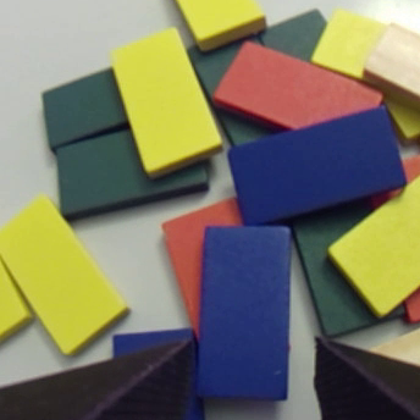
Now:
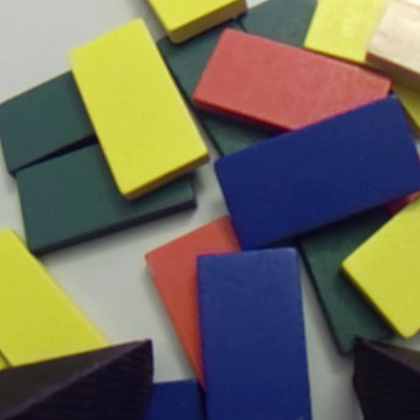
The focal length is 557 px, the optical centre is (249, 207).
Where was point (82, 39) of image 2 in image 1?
[123, 41]
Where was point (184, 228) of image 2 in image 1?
[197, 205]
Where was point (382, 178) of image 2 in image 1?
[367, 175]
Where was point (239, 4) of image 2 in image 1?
[260, 22]
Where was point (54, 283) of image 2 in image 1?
[81, 245]
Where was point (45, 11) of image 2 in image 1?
[92, 14]
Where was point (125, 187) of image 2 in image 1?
[149, 167]
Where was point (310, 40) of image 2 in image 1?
[317, 56]
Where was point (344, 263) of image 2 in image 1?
[330, 248]
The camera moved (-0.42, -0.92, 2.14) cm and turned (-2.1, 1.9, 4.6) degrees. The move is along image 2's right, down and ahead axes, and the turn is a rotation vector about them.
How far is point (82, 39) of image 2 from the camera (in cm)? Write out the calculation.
Same point in image 1: (123, 41)
Lens distortion: too large to triangulate
Estimated depth ≈ 14.4 cm
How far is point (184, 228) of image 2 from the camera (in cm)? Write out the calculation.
Same point in image 1: (197, 205)
Lens distortion: small
Corrected for the turn = (197, 205) rotated by (2.1, -1.9, -4.6) degrees = (177, 189)
Disparity in y = 189 − 228 = -39 px
Pixels from centre = 189 − 207 = -18 px
Depth = (focal length × move down − pixels from centre × move ahead) / disparity = (557 × (-0.92) − (-18) × 2.14) / (-39) = (-512.44 − (-38.52)) / (-39) = -473.92 / (-39) = 12.2 cm
